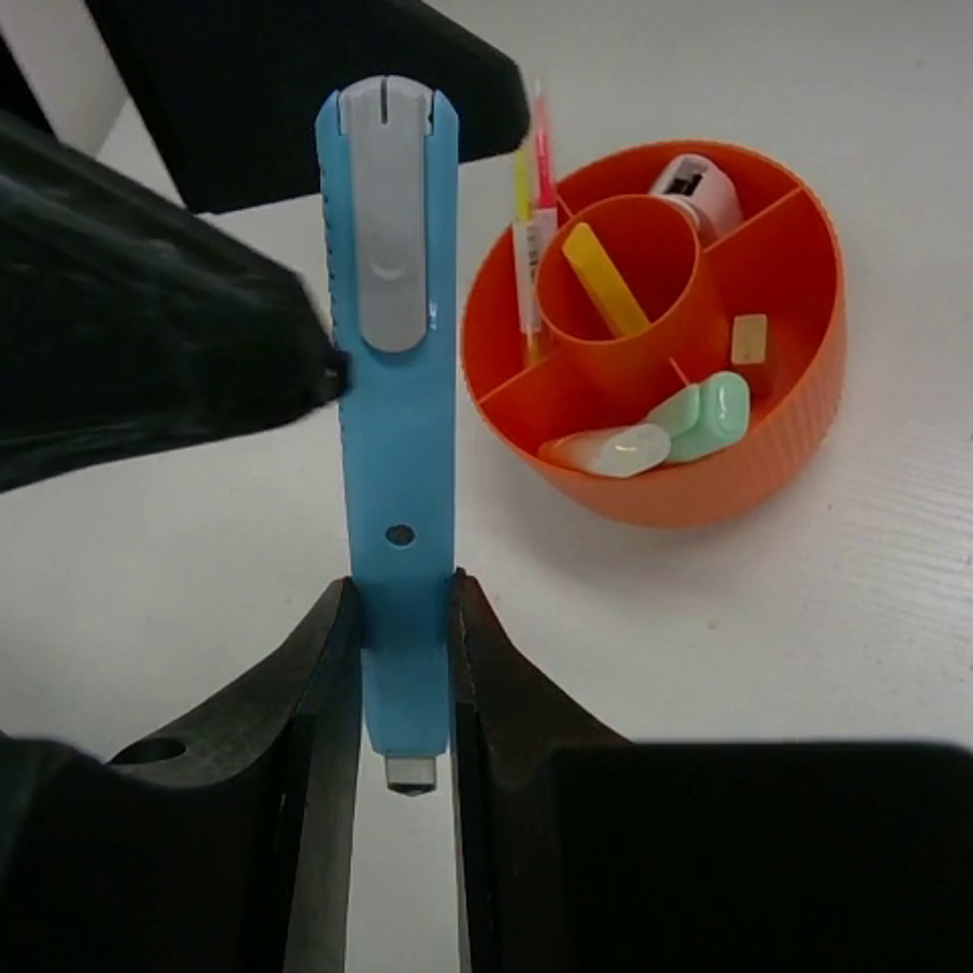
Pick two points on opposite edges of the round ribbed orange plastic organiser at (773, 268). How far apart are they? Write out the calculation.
Real size: about 15.8 cm
Edge pixels: (653, 144), (653, 526)
Size in the image = 526 - 144 = 382 px
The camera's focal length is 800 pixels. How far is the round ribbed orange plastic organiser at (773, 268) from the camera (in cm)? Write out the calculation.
Distance = focal length * real size / size in the image = 800 * 15.8 / 382 = 33.1 cm
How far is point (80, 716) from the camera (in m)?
0.512
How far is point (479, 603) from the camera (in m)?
0.127
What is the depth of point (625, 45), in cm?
47.6
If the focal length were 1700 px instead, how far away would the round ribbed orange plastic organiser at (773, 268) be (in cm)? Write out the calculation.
Distance = focal length * real size / size in the image = 1700 * 15.8 / 382 = 70.3 cm
